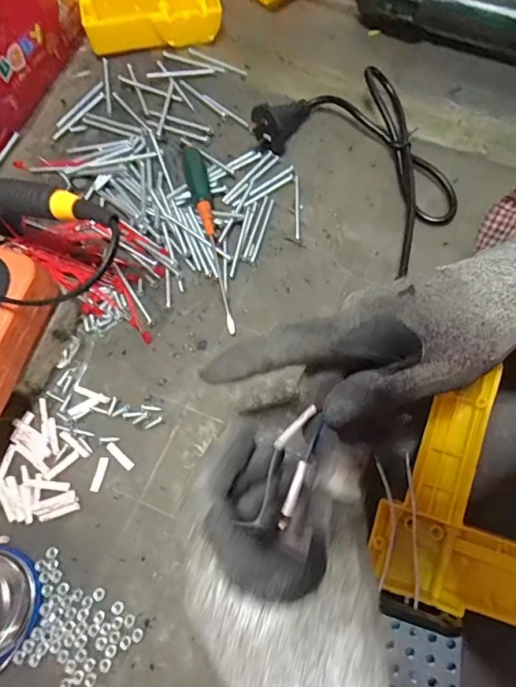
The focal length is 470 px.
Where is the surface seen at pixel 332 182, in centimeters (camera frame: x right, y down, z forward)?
(6.0, -12.6, 37.2)

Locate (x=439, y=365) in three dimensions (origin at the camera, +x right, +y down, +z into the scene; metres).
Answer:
(0.086, 0.010, 0.214)

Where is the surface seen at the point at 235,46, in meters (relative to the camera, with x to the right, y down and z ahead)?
(-0.017, -0.262, 0.429)

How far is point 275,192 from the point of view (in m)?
0.372

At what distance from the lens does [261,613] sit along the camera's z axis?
172 millimetres

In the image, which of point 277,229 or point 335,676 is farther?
point 277,229

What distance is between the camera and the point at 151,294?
1.171ft

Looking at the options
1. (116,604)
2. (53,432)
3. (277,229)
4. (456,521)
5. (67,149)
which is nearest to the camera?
(456,521)

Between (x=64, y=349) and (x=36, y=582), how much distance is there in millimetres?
150

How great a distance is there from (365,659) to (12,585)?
0.225 m

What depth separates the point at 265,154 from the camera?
1.246 feet

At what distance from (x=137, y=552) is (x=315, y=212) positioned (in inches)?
10.66

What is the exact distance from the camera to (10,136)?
1.369ft

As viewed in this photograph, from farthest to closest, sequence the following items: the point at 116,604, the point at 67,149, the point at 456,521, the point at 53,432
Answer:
1. the point at 67,149
2. the point at 53,432
3. the point at 116,604
4. the point at 456,521

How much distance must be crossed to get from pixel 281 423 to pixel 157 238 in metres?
0.169

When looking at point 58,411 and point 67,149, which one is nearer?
point 58,411

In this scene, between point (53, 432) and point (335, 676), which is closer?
point (335, 676)

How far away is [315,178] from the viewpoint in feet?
1.230

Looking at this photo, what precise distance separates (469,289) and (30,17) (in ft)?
1.296

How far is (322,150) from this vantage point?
0.382m

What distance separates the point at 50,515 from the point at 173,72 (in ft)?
1.184

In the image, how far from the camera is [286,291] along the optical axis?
351 mm

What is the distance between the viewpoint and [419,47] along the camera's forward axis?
41.0 cm
